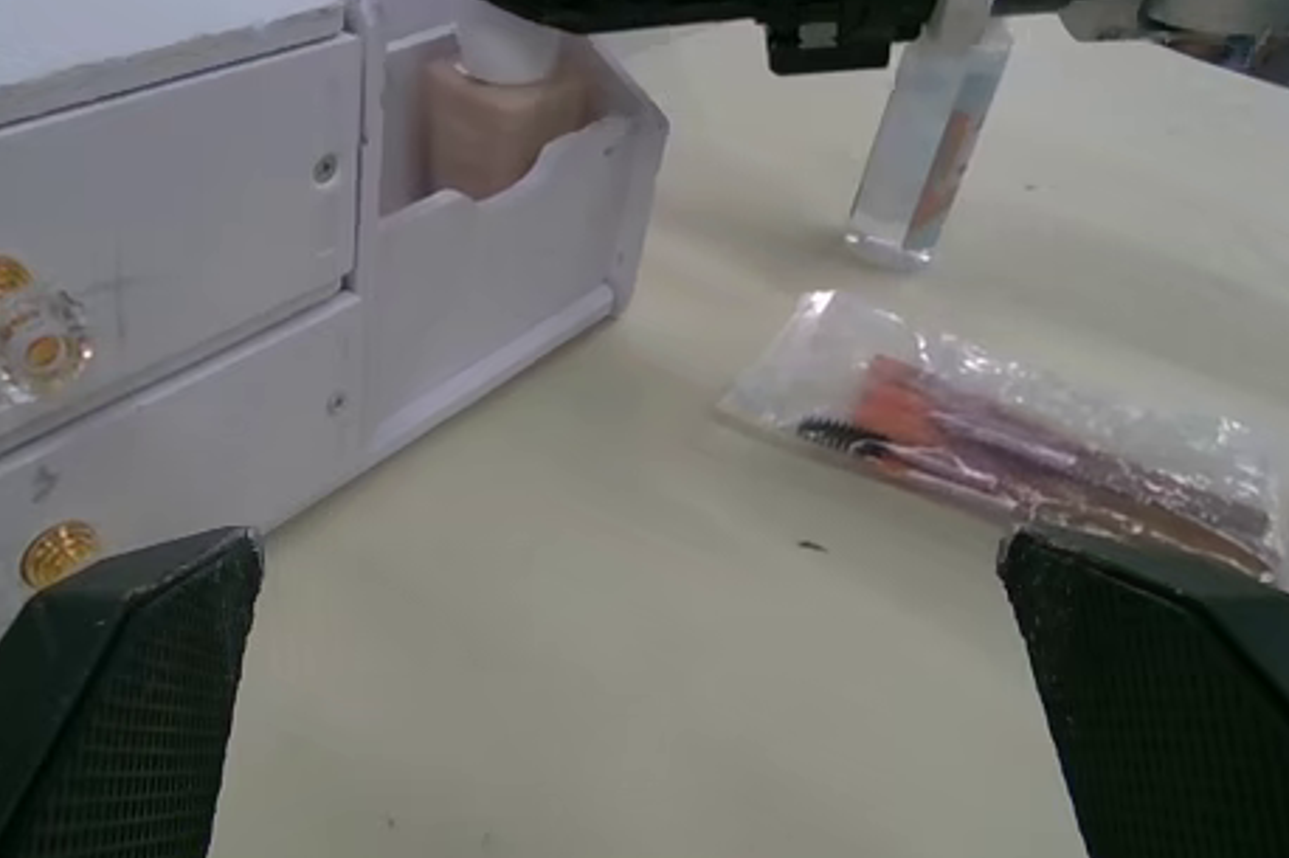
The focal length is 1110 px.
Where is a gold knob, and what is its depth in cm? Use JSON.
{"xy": [63, 549], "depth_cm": 19.5}
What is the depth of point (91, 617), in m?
0.07
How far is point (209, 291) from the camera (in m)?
0.20
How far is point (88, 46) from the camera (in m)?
0.17
